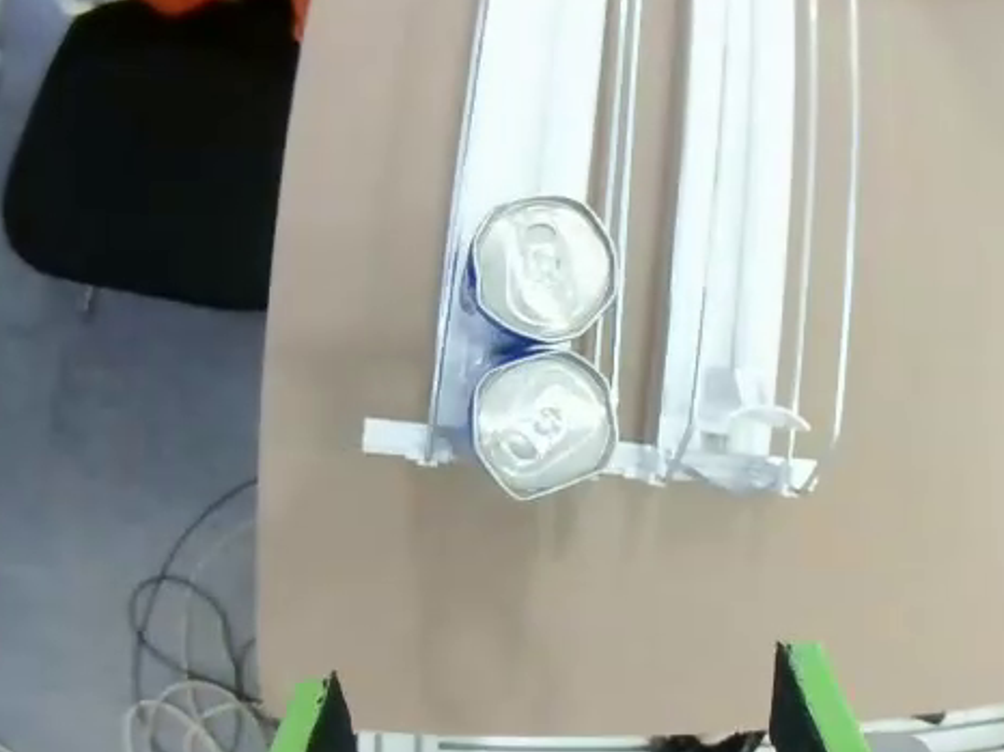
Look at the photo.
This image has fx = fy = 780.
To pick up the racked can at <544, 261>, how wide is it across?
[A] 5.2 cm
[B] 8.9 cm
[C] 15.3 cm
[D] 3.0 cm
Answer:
A
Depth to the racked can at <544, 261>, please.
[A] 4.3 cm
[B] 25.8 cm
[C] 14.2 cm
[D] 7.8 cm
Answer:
B
